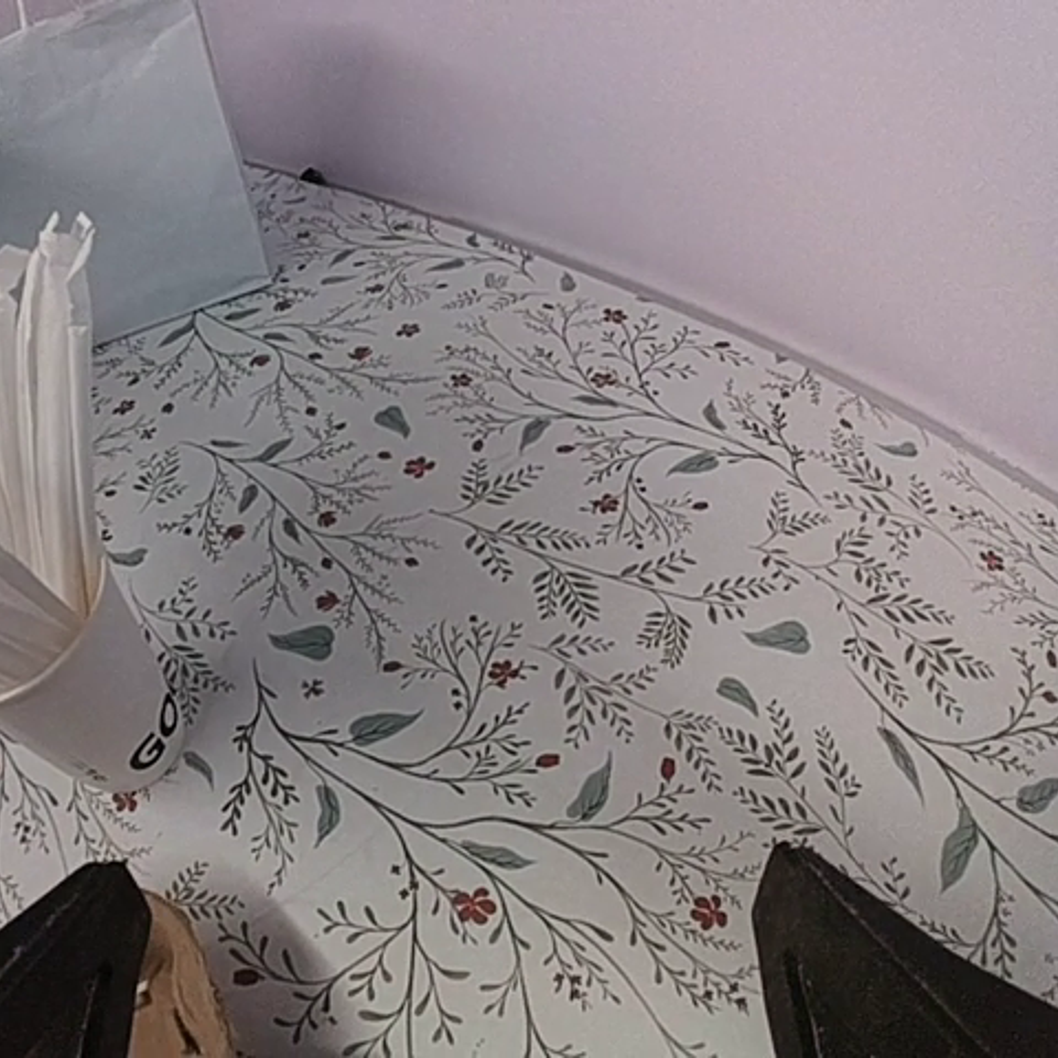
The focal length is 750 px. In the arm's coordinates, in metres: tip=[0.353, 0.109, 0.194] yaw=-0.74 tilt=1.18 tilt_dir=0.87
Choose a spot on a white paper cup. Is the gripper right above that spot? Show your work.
White paper cup: pixel (102, 706)
Where the gripper would land: (497, 1017)
Offset right in the image ≈ -0.138 m
Offset up in the image ≈ 0.101 m
Image right, in the arm's axes = (cos(yaw), sin(yaw)) = (cos(-0.74), sin(-0.74)) = (0.738, -0.674)
Image up, in the arm's axes = (-sin(yaw), cos(yaw)) = (0.674, 0.738)
Move = offset right × image right + offset up × image up = -0.138 × (0.738, -0.674) + 0.101 × (0.674, 0.738) = (-0.034, 0.168) m
Goal = tip + move = (0.353, 0.109) + (-0.034, 0.168) = (0.319, 0.277) m
Distance to move = √((-0.034)² + 0.168²) = 0.171 m
Lined up (within 0.02 m)? 0.171 ≥ 0.02, so no
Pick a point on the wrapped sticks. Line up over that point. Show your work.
Wrapped sticks: pixel (38, 397)
Where the gripper would land: (497, 1017)
Offset right in the image ≈ -0.126 m
Offset up in the image ≈ 0.149 m
Image right, in the arm's axes = (cos(yaw), sin(yaw)) = (cos(-0.74), sin(-0.74)) = (0.738, -0.674)
Image up, in the arm's axes = (-sin(yaw), cos(yaw)) = (0.674, 0.738)
Move = offset right × image right + offset up × image up = -0.126 × (0.738, -0.674) + 0.149 × (0.674, 0.738) = (0.007, 0.195) m
Goal = tip + move = (0.353, 0.109) + (0.007, 0.195) = (0.360, 0.304) m
Distance to move = √(0.007² + 0.195²) = 0.195 m
Lined up before moving (within 0.02 m)? 0.195 ≥ 0.02, so no
